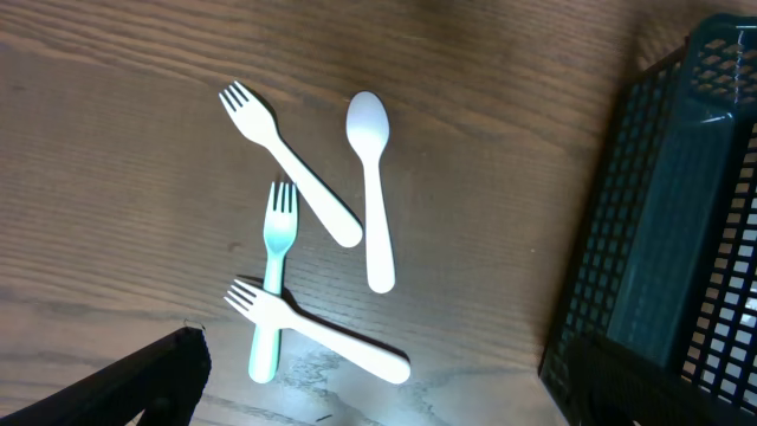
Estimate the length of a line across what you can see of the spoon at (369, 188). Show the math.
Actual span ≈ 15.9 cm
Edges: (366, 91), (374, 290)
Apparent span = sqrt((374 - 366)^2 + (290 - 91)^2) = 199 px
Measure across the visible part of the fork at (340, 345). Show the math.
Actual span ≈ 16.2 cm
Edges: (227, 291), (407, 378)
Apparent span = sqrt((407 - 227)^2 + (378 - 291)^2) = 200 px
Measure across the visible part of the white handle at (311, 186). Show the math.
Actual span ≈ 10.2 cm
Edges: (277, 143), (356, 243)
Apparent span = sqrt((356 - 277)^2 + (243 - 143)^2) = 127 px
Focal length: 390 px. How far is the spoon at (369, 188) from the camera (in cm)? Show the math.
Depth = focal length * actual span / apparent span = 390 * 15.9 / 199 = 31.2 cm
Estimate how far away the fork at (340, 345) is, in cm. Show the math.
Depth = focal length * actual span / apparent span = 390 * 16.2 / 200 = 31.6 cm
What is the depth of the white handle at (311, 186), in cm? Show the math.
Depth = focal length * actual span / apparent span = 390 * 10.2 / 127 = 31.3 cm
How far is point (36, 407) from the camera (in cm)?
6.1
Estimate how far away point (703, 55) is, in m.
0.27
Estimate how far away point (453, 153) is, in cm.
31.4
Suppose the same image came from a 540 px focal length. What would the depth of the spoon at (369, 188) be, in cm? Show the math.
Depth = focal length * actual span / apparent span = 540 * 15.9 / 199 = 43.1 cm
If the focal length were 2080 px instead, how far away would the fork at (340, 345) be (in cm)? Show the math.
Depth = focal length * actual span / apparent span = 2080 * 16.2 / 200 = 168.5 cm
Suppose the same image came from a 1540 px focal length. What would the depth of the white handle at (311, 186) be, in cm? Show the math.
Depth = focal length * actual span / apparent span = 1540 * 10.2 / 127 = 123.7 cm
